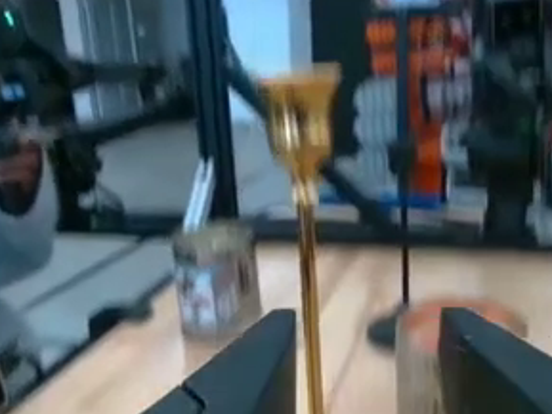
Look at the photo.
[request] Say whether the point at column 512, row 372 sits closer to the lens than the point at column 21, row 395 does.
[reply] yep
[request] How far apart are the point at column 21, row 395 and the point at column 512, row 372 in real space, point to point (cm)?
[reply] 47.7 cm
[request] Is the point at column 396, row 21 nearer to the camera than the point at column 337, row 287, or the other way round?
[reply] the point at column 337, row 287
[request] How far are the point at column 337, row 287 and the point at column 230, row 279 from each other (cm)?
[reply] 15.1 cm
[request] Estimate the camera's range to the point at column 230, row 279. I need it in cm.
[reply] 53.3 cm
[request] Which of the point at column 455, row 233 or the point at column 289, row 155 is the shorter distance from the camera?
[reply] the point at column 289, row 155
